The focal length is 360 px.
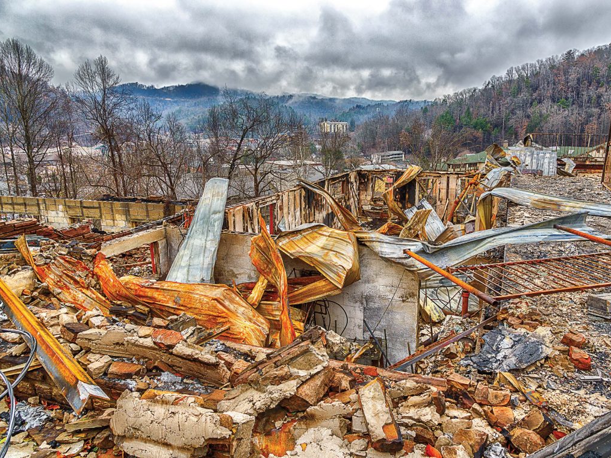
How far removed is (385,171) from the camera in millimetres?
16414

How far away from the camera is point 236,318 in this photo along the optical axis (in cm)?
526

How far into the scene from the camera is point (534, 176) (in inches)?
573

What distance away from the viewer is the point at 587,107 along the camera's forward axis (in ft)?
184

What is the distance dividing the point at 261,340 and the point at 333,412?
99.4 inches

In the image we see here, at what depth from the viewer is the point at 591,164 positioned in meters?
18.8

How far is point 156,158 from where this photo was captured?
73.9 feet

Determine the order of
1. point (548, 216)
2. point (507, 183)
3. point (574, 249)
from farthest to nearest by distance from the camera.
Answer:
point (507, 183)
point (548, 216)
point (574, 249)

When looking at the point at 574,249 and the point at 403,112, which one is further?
the point at 403,112

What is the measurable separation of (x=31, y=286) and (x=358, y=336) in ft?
17.7

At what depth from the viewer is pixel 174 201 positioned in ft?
40.5

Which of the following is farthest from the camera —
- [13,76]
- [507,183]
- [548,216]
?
[13,76]

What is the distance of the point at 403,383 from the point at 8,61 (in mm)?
26746

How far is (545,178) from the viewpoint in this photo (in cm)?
1346

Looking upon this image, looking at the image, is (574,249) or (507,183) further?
(507,183)

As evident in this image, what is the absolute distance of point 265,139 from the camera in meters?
23.3

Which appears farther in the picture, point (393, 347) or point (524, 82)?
point (524, 82)

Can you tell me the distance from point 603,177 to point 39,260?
15224 millimetres

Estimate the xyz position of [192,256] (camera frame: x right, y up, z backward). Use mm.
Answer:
(-2133, -512, -6755)

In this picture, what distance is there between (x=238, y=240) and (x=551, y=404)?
5.35 meters

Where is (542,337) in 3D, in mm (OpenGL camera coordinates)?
(2345, -1078, -3524)

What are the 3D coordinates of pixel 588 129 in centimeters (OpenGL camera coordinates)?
(3721, 1307, -4686)

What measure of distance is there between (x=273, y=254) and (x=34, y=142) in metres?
23.4
